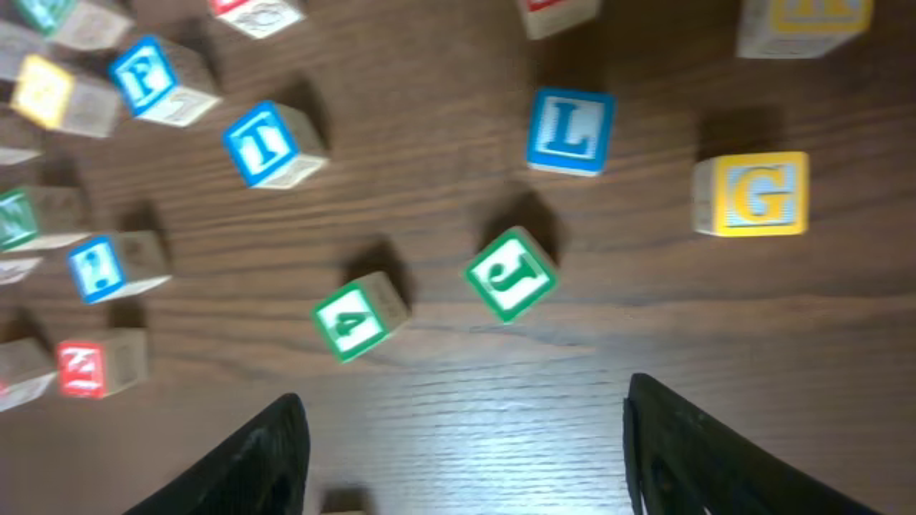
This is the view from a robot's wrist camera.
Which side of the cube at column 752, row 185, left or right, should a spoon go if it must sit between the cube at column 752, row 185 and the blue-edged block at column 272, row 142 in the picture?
Left.
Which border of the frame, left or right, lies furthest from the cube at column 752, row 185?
Left.
